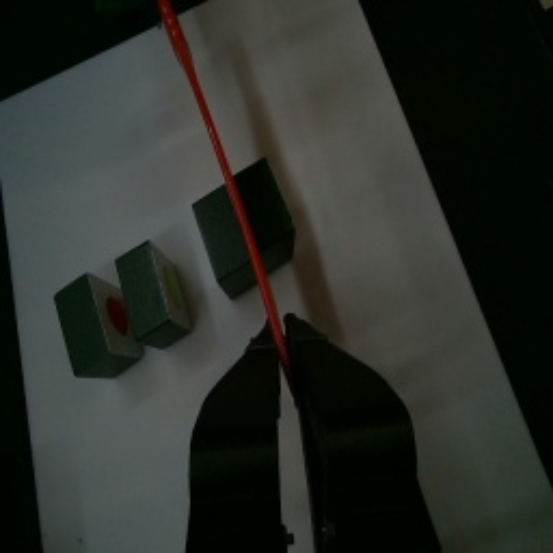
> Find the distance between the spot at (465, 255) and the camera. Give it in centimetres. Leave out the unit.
18.1
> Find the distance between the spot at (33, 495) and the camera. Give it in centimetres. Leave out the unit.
18.1
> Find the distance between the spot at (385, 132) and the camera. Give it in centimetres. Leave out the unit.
19.7
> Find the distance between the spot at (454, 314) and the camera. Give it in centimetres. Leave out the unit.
17.6
